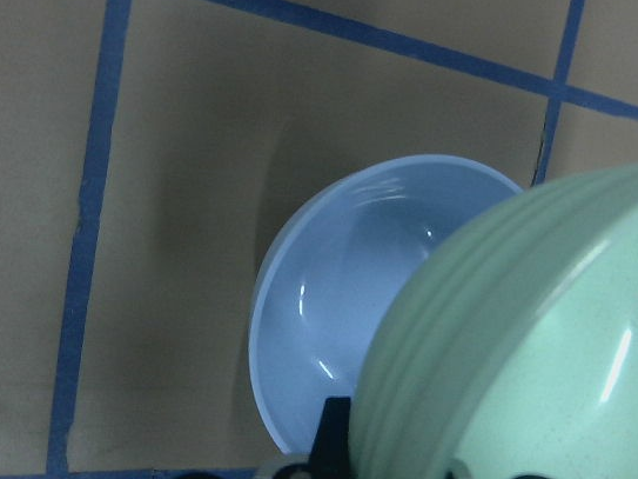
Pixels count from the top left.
1. Could you estimate how far the spot at pixel (x=107, y=354) is from the camera?
27.2 cm
2. Seen from the camera, which is farther off, the spot at pixel (x=557, y=290) or the spot at pixel (x=44, y=478)?
The spot at pixel (x=44, y=478)
3. Give the 3D distance separating the spot at pixel (x=557, y=290) and the spot at pixel (x=254, y=251).
20.6 cm
4. What's the depth of the spot at pixel (x=236, y=287) in this frame?
28.6 cm
5. Camera-to-spot at pixel (x=254, y=251) range?
28.4 cm
6. What distance is the spot at pixel (x=617, y=350) from the camera at?
18.0 cm
7. How far does the spot at pixel (x=236, y=287) sit from the spot at pixel (x=320, y=254)?
4.7 cm
8. Tell me if the spot at pixel (x=320, y=254) is nearer to the camera than 10 cm.
No
